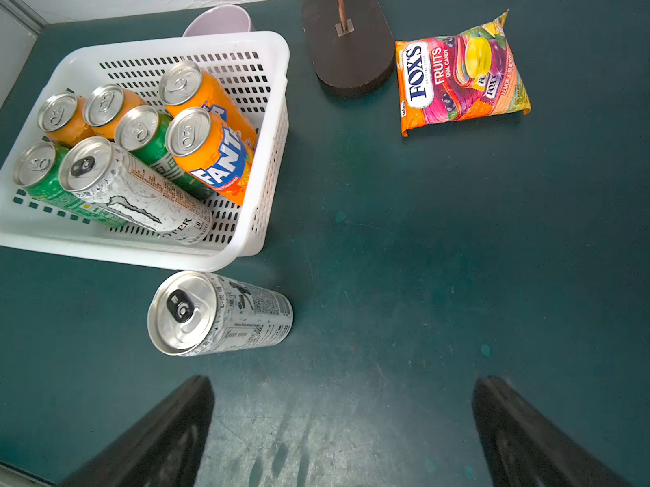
<question>Distance, pixel [142, 399] to pixel [55, 171]?
[A] 269 mm
[B] 125 mm</question>
<answer>A</answer>
<question>Work out which of pixel [189, 319] and pixel [469, 50] is closer to the camera.
[A] pixel [469, 50]
[B] pixel [189, 319]</question>
<answer>B</answer>
<question>what is distance of pixel [142, 399] to the camera
[A] 348 mm
[B] 629 mm</question>
<answer>A</answer>
<question>How far is pixel [534, 85] from where the picture was taken?
[A] 1766 mm
[B] 593 mm
[C] 343 mm
[D] 1023 mm</question>
<answer>C</answer>
<question>Which sits in front relative to the camera, pixel [382, 62] or pixel [618, 463]?
[A] pixel [618, 463]
[B] pixel [382, 62]</question>
<answer>A</answer>
